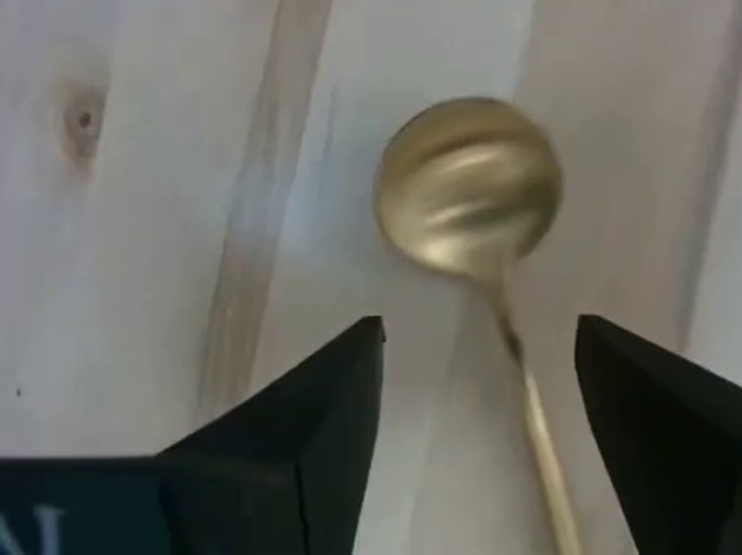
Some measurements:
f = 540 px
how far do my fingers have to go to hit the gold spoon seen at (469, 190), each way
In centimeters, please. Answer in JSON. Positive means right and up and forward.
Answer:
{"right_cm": -0.5, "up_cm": 2.7, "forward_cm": 1.6}
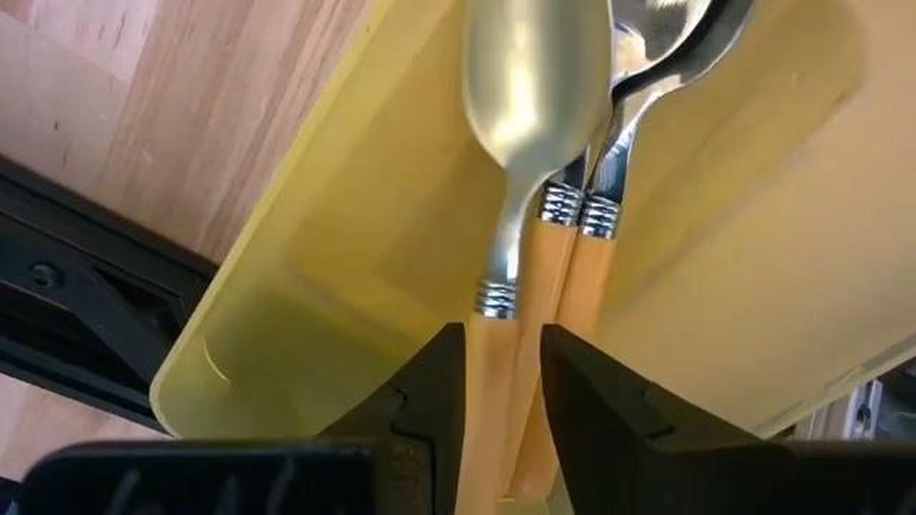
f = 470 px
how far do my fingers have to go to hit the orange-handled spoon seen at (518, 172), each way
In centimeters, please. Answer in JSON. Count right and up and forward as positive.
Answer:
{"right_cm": 0.3, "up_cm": 3.8, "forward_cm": 1.3}
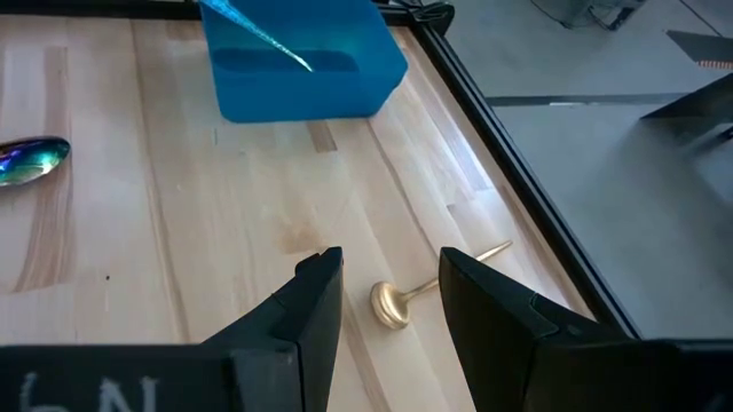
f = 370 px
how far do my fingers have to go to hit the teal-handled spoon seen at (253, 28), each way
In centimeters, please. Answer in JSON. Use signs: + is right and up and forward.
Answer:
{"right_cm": -12.1, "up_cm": 8.8, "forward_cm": 30.9}
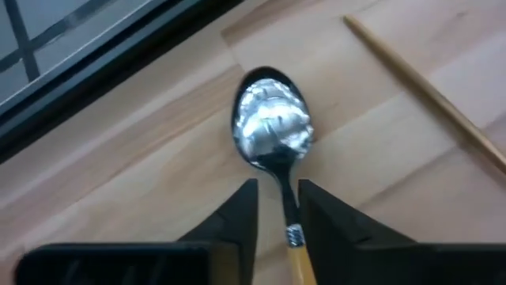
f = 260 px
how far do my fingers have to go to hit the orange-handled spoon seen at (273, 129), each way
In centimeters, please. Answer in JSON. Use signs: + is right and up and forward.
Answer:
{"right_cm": -0.2, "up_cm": 2.2, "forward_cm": 1.5}
